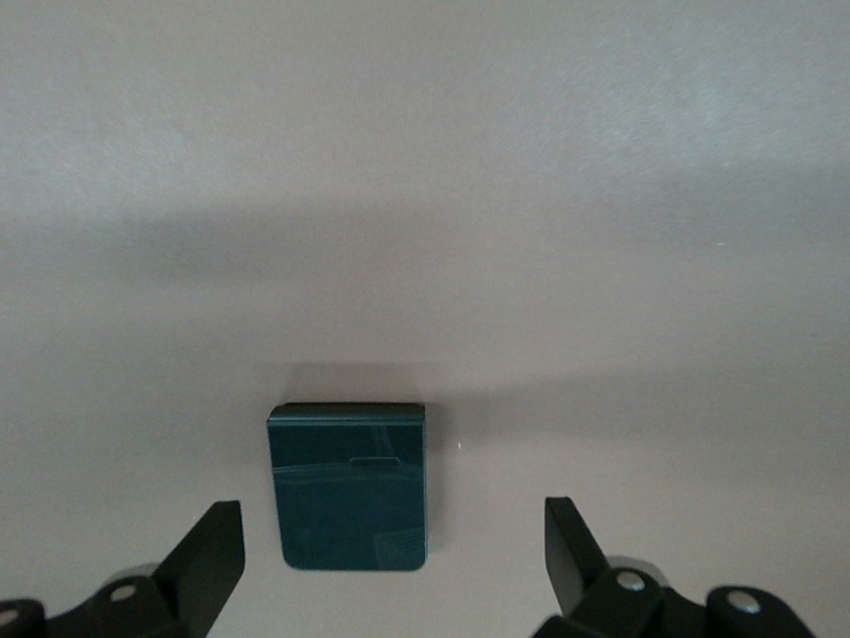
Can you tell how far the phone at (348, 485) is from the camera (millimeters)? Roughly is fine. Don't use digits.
two hundred thirty-three millimetres

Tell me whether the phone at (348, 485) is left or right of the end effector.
left

